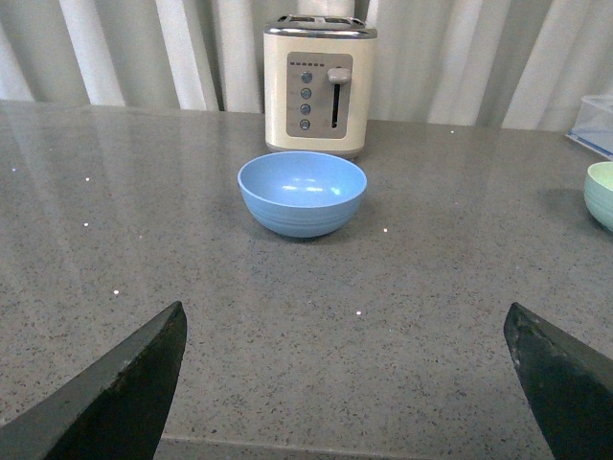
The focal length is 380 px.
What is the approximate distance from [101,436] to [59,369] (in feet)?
0.774

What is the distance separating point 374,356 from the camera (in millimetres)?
273

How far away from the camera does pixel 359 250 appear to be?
38.5cm

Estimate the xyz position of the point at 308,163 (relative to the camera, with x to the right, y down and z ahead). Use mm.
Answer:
(3, -86, 455)

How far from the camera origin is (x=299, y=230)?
0.362 metres

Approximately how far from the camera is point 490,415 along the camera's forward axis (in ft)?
0.779

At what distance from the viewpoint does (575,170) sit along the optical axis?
602mm

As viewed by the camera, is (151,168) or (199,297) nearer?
(199,297)

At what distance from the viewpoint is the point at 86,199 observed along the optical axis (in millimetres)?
455

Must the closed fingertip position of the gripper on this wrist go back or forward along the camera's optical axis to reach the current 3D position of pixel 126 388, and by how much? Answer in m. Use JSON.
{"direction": "back", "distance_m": 0.030}

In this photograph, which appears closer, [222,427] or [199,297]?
[222,427]

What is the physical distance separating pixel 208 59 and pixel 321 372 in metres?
0.703

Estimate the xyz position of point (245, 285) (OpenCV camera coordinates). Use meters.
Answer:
(-0.053, 0.043, 0.334)

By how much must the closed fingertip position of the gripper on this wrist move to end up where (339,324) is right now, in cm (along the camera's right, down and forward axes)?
(1.7, 4.7, 19.6)

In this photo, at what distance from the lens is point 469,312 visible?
0.314 m

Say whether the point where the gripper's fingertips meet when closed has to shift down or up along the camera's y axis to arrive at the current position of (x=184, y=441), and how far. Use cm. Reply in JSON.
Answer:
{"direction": "down", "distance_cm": 9.7}

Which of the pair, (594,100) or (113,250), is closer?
(113,250)

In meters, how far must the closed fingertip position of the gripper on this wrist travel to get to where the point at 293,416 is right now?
0.159

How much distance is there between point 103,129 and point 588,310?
745 millimetres

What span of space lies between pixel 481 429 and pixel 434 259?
0.579ft

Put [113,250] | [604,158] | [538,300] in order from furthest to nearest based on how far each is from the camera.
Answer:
[604,158] > [113,250] > [538,300]

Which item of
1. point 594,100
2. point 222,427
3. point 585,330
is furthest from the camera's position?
point 594,100

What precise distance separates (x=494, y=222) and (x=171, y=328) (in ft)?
1.428

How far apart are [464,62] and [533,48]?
0.413ft

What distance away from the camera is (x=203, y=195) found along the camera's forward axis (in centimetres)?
47.5

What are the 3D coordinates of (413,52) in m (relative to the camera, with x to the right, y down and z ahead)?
(0.203, -0.348, 0.720)

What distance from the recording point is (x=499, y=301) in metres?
0.329
